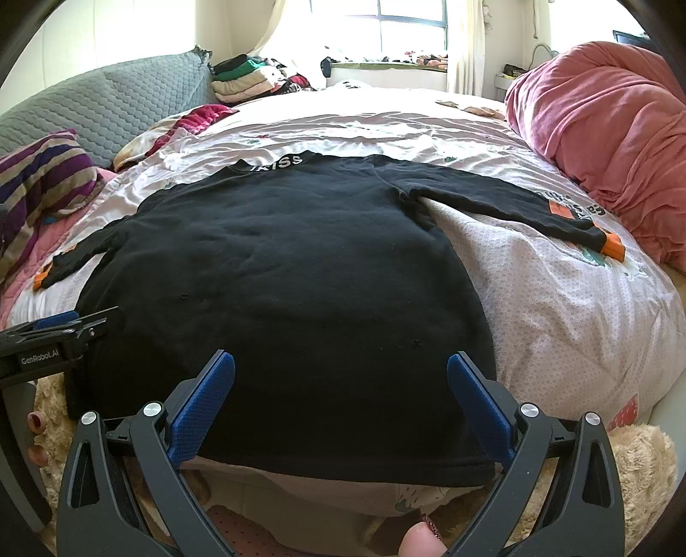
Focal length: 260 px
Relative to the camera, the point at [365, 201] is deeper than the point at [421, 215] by 0.039 m.
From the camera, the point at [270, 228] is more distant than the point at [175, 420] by 0.208 m.
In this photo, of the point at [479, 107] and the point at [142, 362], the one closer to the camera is the point at [142, 362].
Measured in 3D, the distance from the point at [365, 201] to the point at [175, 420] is 0.283 m.
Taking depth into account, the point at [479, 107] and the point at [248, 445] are 1.232 m apart.
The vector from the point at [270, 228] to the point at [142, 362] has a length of 0.184 m.
